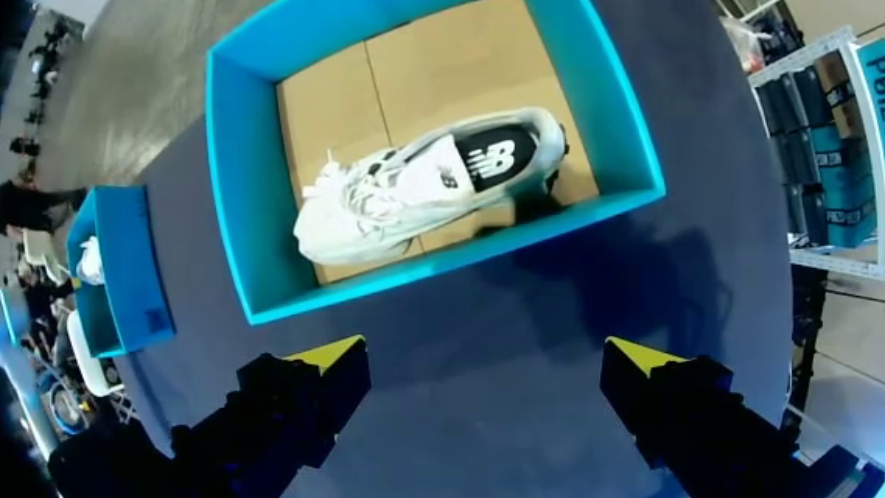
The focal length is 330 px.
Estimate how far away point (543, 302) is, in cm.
36.5
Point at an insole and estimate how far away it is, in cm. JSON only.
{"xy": [498, 153], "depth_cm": 31.3}
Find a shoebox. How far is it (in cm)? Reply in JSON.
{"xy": [360, 16], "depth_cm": 30.5}
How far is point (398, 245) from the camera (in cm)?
31.4
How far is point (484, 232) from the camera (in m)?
0.362
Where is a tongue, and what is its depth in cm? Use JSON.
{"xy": [436, 175], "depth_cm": 26.2}
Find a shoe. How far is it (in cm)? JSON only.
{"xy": [363, 210], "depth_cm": 27.6}
